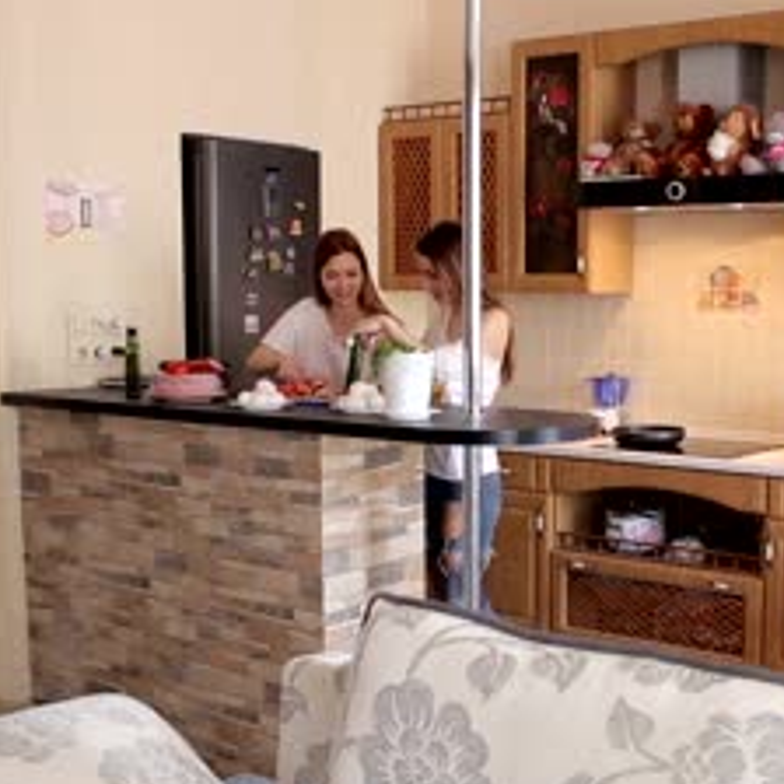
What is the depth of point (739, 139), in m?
4.555
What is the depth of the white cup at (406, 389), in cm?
332.2
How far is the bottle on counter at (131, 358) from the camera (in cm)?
414.3
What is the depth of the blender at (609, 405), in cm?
515.0
